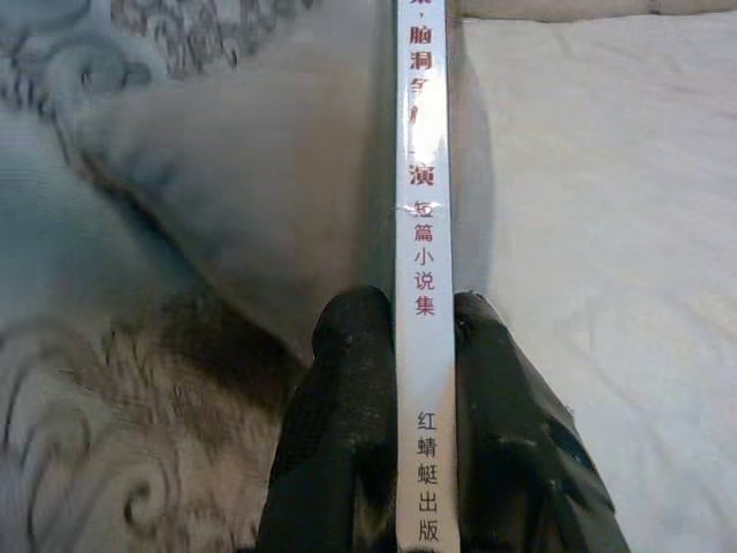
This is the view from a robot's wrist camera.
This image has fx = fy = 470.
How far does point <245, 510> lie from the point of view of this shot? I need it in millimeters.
244 mm
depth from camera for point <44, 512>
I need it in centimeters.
16.4 cm
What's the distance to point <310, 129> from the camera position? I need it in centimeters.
21.6 cm
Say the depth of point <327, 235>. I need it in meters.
0.212 m
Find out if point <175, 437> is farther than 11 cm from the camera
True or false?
true
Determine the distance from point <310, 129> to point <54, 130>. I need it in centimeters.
10.3 cm
